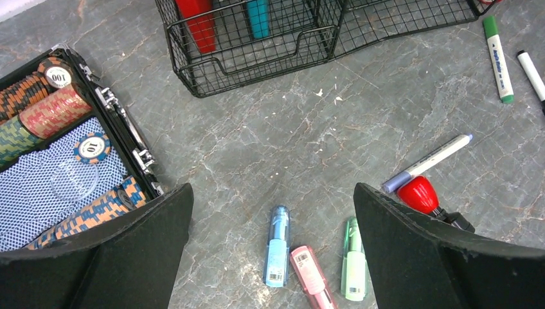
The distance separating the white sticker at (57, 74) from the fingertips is 36 cm.
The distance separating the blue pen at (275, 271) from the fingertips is 18 cm.
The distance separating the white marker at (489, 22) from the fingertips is 41 cm.
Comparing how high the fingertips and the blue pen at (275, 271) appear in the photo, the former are higher.
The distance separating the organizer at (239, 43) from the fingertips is 29 cm.
